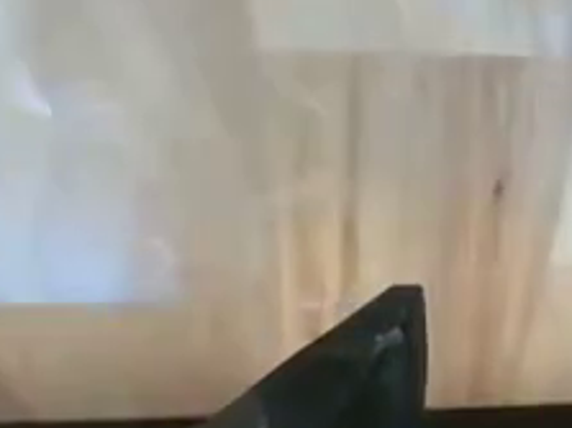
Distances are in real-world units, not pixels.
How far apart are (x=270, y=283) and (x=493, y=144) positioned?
0.043 meters

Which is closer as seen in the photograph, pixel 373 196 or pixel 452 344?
pixel 373 196

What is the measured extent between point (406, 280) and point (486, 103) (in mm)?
37

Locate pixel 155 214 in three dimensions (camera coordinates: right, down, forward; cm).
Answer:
(-1.8, 0.0, 12.7)

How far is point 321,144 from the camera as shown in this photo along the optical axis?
0.381 ft

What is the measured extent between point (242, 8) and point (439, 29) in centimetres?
2.4

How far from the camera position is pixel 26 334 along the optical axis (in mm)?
148

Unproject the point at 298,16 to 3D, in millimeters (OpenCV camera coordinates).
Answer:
(2, -24, 102)

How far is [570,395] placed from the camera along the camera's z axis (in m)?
0.155

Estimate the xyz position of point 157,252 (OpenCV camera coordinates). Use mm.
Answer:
(-18, 6, 133)

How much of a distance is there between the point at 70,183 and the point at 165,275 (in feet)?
0.069

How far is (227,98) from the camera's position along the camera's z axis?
112mm

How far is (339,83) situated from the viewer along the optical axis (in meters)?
0.109

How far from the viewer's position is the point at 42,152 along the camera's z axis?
0.396ft

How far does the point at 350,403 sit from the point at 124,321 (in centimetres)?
7.7

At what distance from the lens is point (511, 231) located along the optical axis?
125 millimetres

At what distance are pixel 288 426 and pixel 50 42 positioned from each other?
60 millimetres

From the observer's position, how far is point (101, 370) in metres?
0.154

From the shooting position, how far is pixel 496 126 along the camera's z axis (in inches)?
4.39
